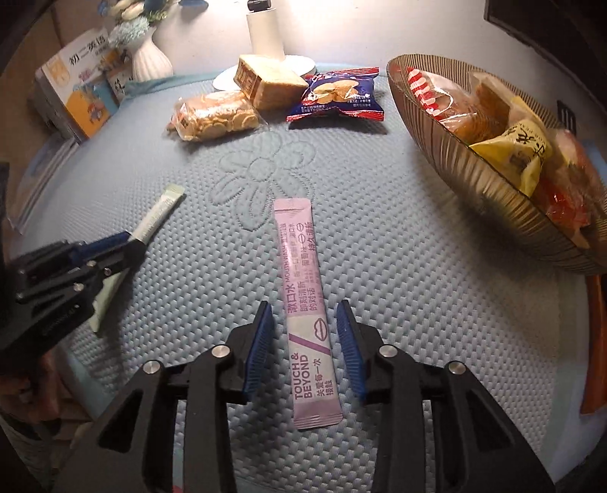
Which has the larger distance to the camera, the surface at (156,173) or the surface at (190,303)?

the surface at (156,173)

In this image, which is closer: the surface at (176,191) or the surface at (239,313)?

the surface at (239,313)

Estimate how far from the lens the surface at (437,288) is.

0.122 meters

Depth to the surface at (389,206), please.

0.152 meters

